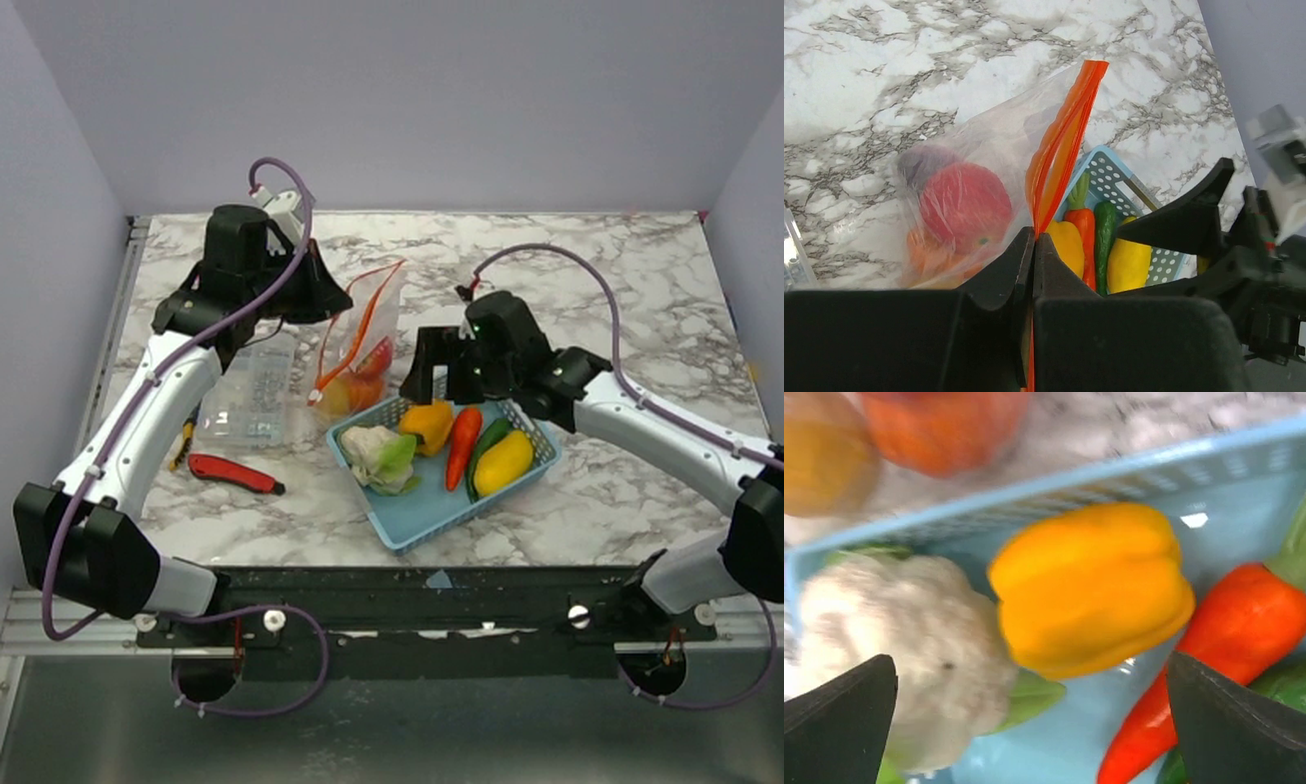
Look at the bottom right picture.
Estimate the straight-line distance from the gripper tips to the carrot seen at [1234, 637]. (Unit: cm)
9.7 centimetres.
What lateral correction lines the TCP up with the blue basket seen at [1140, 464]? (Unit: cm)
Right 3.7 centimetres.
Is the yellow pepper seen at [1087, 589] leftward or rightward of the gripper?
Right.
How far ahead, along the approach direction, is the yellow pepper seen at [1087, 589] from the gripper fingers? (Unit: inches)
1.7 inches.
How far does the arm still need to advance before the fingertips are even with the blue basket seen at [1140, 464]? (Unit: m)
0.054 metres.
